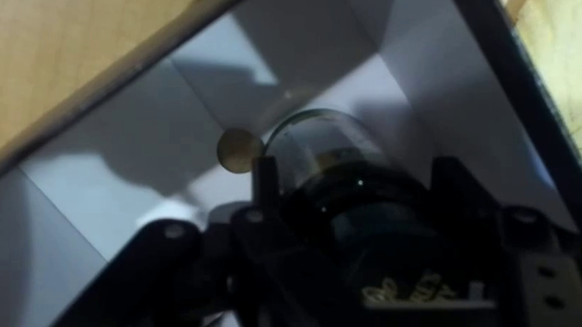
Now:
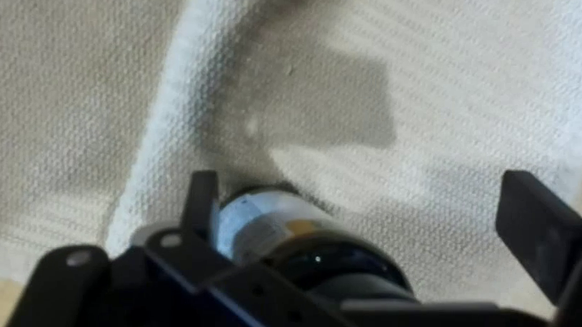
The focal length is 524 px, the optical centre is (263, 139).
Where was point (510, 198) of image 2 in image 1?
on the gripper
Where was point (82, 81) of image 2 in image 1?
out of view
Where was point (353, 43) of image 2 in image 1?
out of view
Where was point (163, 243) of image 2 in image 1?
on the gripper
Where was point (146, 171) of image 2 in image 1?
out of view
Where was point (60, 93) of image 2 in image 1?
out of view
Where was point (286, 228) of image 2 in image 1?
moved
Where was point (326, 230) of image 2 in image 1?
moved
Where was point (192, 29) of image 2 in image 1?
out of view
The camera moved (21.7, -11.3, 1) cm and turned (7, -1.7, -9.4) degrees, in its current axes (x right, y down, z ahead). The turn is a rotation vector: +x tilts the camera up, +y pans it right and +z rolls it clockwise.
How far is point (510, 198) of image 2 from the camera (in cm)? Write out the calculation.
Same point in image 1: it moves with the camera, so can't triangulate
Depth by eye ≈ 15.5 cm
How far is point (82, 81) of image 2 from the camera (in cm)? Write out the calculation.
Same point in image 1: out of view, so can't triangulate
Depth by eye ≈ 19.8 cm
